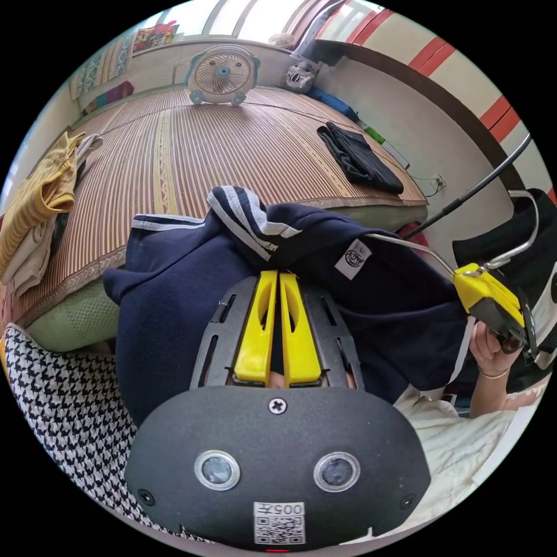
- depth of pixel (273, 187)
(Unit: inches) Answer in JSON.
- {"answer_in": 15}
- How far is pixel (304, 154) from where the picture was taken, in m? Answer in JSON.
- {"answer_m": 0.50}
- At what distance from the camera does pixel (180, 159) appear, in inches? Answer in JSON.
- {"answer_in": 13}
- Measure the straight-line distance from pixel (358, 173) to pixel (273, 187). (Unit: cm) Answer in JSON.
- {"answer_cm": 37}
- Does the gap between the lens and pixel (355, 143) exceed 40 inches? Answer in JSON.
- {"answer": false}
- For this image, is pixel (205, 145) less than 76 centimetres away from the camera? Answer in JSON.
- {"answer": true}
